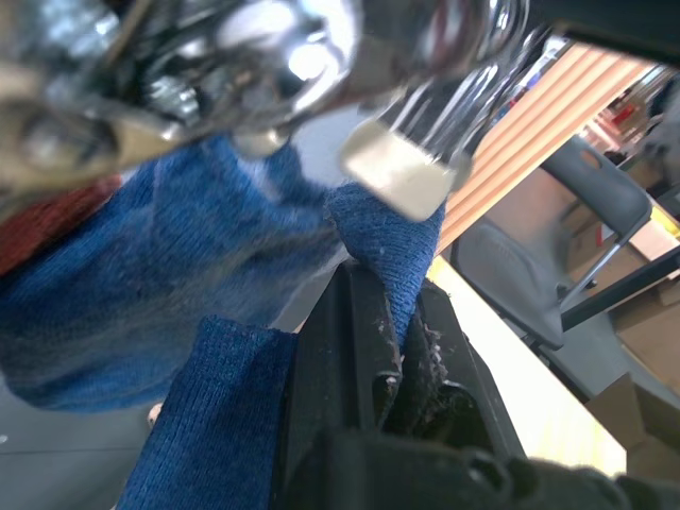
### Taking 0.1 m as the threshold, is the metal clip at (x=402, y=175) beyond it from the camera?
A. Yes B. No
B

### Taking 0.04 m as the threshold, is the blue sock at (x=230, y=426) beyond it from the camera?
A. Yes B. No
A

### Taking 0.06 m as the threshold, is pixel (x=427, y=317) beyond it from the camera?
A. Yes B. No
A

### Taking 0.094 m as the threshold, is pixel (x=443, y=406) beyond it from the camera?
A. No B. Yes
A

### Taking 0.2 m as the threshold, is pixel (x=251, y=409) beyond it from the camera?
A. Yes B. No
B

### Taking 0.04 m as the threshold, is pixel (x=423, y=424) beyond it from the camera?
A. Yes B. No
A

